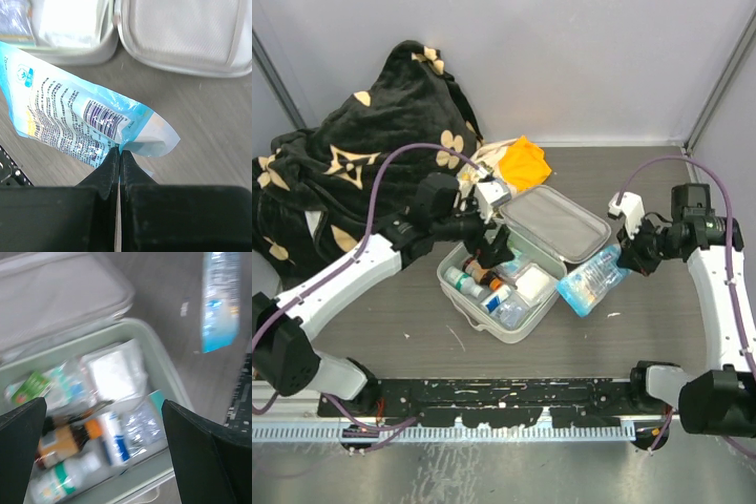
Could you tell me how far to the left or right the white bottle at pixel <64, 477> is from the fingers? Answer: Estimate: 2.2 in to the left.
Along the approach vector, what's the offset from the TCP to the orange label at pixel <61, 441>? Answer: I'd say 1.4 in.
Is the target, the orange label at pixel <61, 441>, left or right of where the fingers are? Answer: Left.
